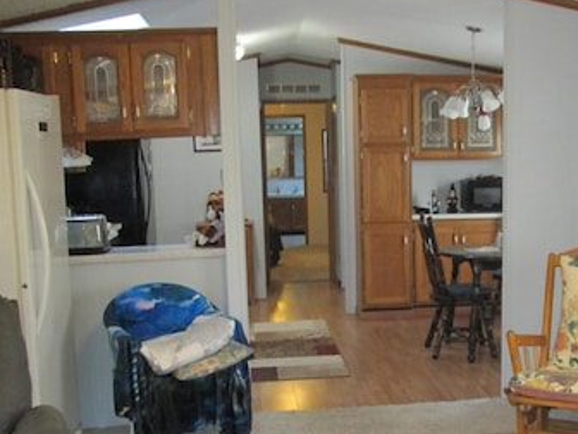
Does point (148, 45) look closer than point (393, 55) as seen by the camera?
Yes

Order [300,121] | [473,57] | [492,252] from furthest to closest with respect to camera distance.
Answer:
[300,121] > [473,57] > [492,252]

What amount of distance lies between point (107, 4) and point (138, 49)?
1.36 feet

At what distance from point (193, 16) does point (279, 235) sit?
21.0 feet

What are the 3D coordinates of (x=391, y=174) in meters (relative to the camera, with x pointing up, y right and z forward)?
(0.37, 0.91, 7.63)

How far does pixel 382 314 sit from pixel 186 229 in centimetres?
198

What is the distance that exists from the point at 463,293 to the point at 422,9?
2010 mm

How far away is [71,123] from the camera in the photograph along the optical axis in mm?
4895

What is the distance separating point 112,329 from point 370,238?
366 cm

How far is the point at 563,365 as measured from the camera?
13.5 feet

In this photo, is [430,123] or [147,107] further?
[430,123]

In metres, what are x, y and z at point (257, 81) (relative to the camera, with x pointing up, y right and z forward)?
(1.33, -0.30, 8.70)

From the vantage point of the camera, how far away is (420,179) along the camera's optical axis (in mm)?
8275

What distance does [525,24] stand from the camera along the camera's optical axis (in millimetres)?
4919

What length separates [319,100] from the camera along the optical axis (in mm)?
9346

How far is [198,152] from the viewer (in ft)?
26.5

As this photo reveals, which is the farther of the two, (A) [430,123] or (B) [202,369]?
(A) [430,123]

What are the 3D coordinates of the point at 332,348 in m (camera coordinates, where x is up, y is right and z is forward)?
(-1.01, 0.33, 6.56)

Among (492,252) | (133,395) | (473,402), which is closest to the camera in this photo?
(133,395)

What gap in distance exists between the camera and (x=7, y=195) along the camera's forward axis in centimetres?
414

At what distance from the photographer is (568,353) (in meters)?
4.18

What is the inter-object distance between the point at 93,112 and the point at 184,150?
10.3 ft

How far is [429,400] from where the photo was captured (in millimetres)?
5142
